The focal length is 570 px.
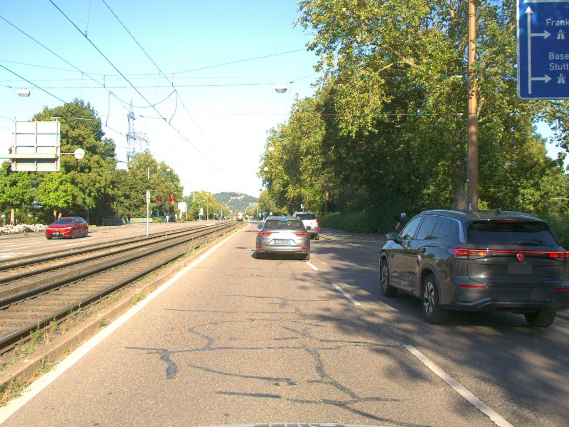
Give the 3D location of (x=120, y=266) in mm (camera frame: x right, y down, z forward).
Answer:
(-5474, 1682, 19022)

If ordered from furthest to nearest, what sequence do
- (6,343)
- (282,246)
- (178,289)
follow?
(282,246), (178,289), (6,343)

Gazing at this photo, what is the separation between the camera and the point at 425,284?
29.1ft

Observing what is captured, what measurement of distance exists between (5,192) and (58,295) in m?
45.3

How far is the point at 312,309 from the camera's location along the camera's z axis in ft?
31.6

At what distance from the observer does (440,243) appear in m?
8.53

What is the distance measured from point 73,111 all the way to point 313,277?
67.3 m

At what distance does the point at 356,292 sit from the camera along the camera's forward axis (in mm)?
11791

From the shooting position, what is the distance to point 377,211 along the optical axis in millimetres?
41802

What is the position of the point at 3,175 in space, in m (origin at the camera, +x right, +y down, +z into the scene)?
(-26.34, -3.37, 53.06)

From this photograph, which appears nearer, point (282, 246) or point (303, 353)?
point (303, 353)

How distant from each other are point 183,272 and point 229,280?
1880 millimetres

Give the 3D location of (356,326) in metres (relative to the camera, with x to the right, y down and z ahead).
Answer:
(1.02, 1.52, 8.16)

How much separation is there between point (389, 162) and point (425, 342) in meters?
34.0

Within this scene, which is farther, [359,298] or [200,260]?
[200,260]

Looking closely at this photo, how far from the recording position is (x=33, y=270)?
18317mm

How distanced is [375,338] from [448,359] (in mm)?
1143

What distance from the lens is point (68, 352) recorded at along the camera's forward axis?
6.18 m

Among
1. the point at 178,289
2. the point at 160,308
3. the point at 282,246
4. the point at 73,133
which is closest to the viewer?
the point at 160,308

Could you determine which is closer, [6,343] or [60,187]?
[6,343]

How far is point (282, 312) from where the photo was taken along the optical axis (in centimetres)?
925

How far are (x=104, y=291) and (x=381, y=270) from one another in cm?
793

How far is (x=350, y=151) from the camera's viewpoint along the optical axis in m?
41.6
